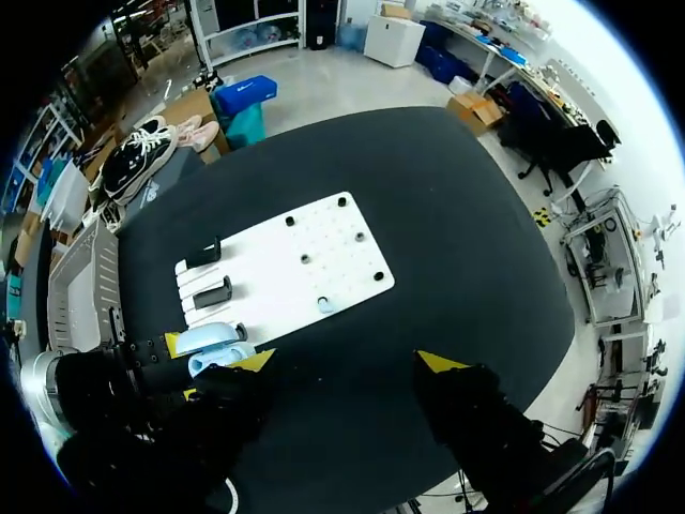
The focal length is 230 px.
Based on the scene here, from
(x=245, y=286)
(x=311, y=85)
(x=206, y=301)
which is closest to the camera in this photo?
(x=206, y=301)

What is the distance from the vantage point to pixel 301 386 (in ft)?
0.865

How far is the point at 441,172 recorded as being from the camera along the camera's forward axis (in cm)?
37.1

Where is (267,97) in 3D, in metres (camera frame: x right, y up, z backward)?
(-0.465, 0.993, -0.974)

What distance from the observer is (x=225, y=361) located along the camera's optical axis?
12.5 cm

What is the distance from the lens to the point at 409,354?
0.286 meters

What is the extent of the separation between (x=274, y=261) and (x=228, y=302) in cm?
8.6

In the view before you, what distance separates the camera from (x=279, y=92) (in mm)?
1429

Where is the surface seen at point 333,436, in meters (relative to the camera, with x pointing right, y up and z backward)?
(-0.019, -0.231, -0.249)

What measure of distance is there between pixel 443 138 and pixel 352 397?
51.8 cm

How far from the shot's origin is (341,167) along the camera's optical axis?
352 mm

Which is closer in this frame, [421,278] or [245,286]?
[245,286]

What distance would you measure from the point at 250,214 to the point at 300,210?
7.9 cm

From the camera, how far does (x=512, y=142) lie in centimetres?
142.7

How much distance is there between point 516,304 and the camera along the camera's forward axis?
0.321m

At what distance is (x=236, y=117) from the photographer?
0.921 meters

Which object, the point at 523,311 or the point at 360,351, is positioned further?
the point at 523,311

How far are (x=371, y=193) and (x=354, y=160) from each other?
0.245 ft

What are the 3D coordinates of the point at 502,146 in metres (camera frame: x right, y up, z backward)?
(1.445, 1.143, -1.504)

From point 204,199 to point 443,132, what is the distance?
1.663 feet

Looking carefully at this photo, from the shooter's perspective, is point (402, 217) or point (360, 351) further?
point (402, 217)

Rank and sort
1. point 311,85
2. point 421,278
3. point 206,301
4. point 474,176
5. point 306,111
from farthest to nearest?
point 311,85, point 306,111, point 474,176, point 421,278, point 206,301

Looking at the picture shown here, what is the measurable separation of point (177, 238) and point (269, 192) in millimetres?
178
